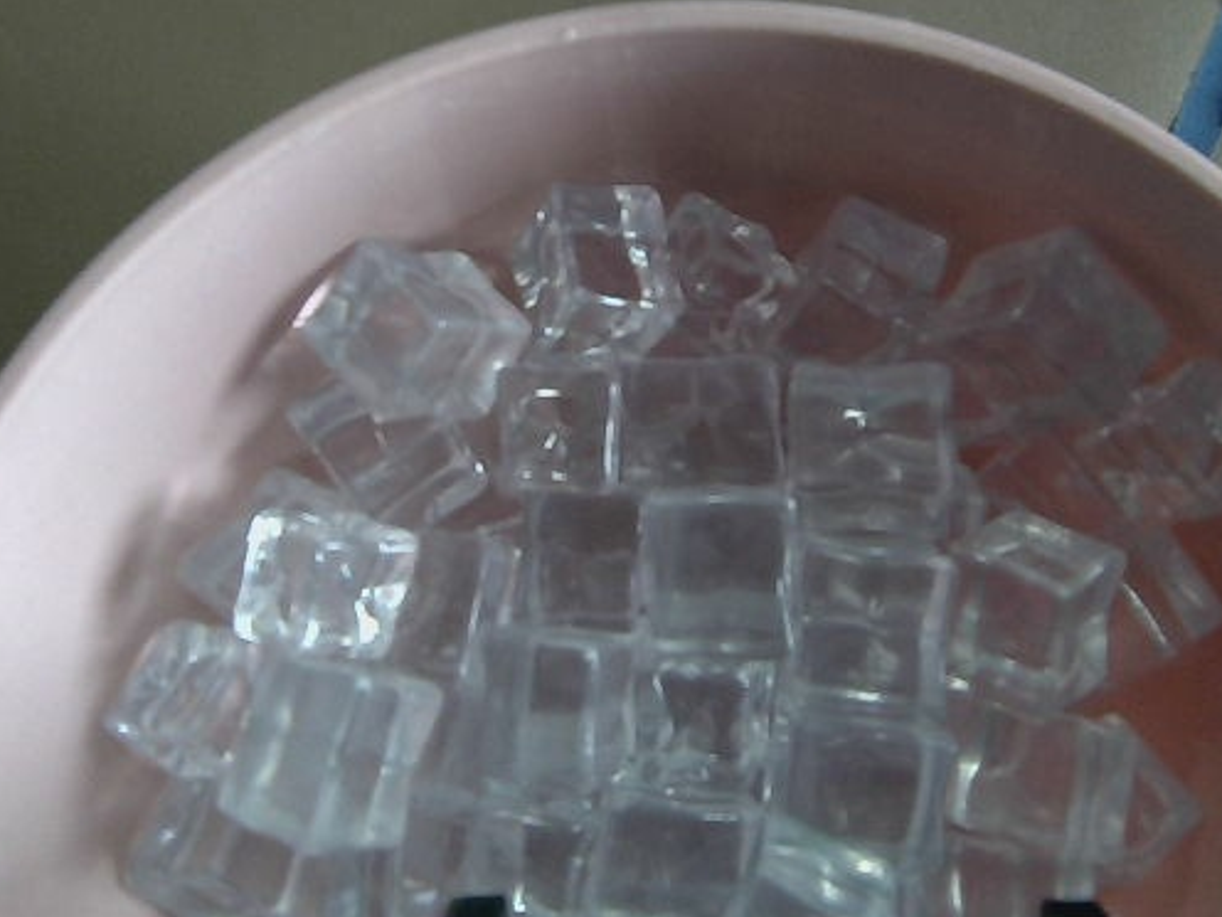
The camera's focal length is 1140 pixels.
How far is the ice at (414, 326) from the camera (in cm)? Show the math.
Real size ~ 3.0 cm
Opposite edges: (347, 259), (490, 402)
Apparent size = sqrt((490 - 347)**2 + (402 - 259)**2) = 202 px
Depth = focal length * real size / apparent size = 1140 * 3.0 / 202 = 16.9 cm
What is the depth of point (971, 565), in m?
0.176
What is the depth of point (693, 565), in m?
0.171
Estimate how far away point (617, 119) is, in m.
0.159
